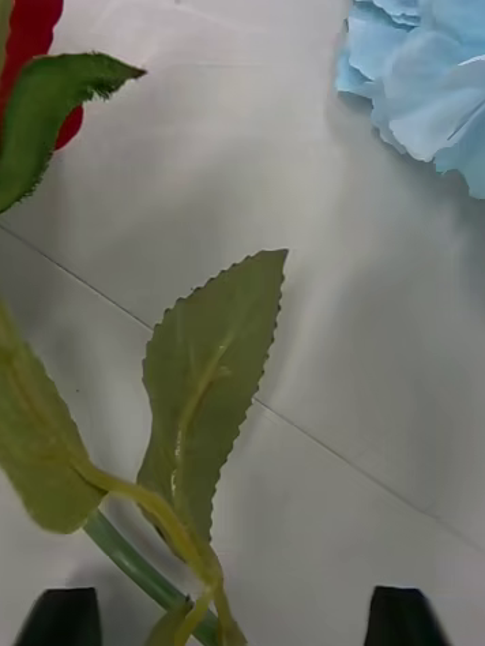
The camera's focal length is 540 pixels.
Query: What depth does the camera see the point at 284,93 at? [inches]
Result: Roughly 5.5 inches
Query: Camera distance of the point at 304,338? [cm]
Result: Roughly 13.1 centimeters
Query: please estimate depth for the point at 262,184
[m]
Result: Roughly 0.134 meters
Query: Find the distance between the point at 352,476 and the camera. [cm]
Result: Roughly 12.9 centimeters
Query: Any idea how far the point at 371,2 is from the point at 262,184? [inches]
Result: Roughly 2.1 inches
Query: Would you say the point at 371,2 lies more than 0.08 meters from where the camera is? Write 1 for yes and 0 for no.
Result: 1
